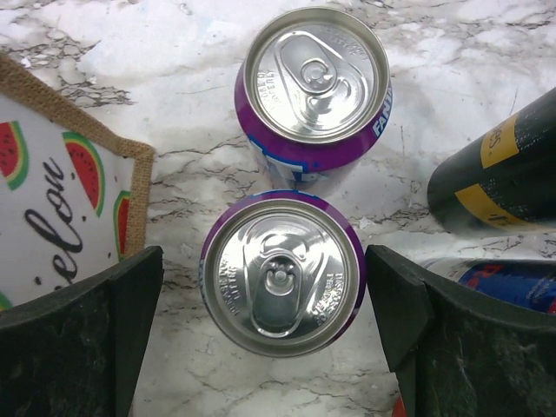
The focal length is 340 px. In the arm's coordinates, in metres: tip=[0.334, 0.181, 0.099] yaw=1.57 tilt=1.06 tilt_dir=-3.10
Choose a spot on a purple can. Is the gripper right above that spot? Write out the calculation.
Purple can: at (282, 278)
Going straight down, the gripper lands at: (264, 252)
Offset right in the picture ≈ 0.009 m
Offset up in the picture ≈ -0.010 m
Picture right, in the arm's axes = (cos(yaw), sin(yaw)) = (cos(1.57), sin(1.57)) = (0.001, 1.000)
Picture up, in the arm's axes = (-sin(yaw), cos(yaw)) = (-1.000, 0.001)
Move = offset right · picture right + offset up · picture up = 0.009 · (0.001, 1.000) + (-0.010) · (-1.000, 0.001) = (0.010, 0.009) m
Target = tip + move = (0.334, 0.181) + (0.010, 0.009) = (0.344, 0.190) m
Distance to move = √(0.010² + 0.009²) = 0.013 m
Lined up (within 0.02 m)? 0.013 < 0.02, so yes
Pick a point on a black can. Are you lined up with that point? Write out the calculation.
Black can: at (499, 174)
Going straight down, the gripper lands at: (264, 252)
Offset right in the picture ≈ 0.100 m
Offset up in the picture ≈ 0.031 m
Picture right, in the arm's axes = (cos(yaw), sin(yaw)) = (cos(1.57), sin(1.57)) = (0.001, 1.000)
Picture up, in the arm's axes = (-sin(yaw), cos(yaw)) = (-1.000, 0.001)
Move = offset right · picture right + offset up · picture up = 0.100 · (0.001, 1.000) + 0.031 · (-1.000, 0.001) = (-0.031, 0.100) m
Target = tip + move = (0.334, 0.181) + (-0.031, 0.100) = (0.303, 0.281) m
Distance to move = √((-0.031)² + 0.100²) = 0.105 m
Lined up (within 0.02 m)? 0.105 ≥ 0.02, so no
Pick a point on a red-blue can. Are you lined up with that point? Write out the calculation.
Red-blue can: at (499, 282)
Going straight down, the gripper lands at: (264, 252)
Offset right in the picture ≈ 0.096 m
Offset up in the picture ≈ -0.013 m
Picture right, in the arm's axes = (cos(yaw), sin(yaw)) = (cos(1.57), sin(1.57)) = (0.001, 1.000)
Picture up, in the arm's axes = (-sin(yaw), cos(yaw)) = (-1.000, 0.001)
Move = offset right · picture right + offset up · picture up = 0.096 · (0.001, 1.000) + (-0.013) · (-1.000, 0.001) = (0.013, 0.096) m
Target = tip + move = (0.334, 0.181) + (0.013, 0.096) = (0.347, 0.277) m
Distance to move = √(0.013² + 0.096²) = 0.097 m
Lined up (within 0.02 m)? 0.097 ≥ 0.02, so no
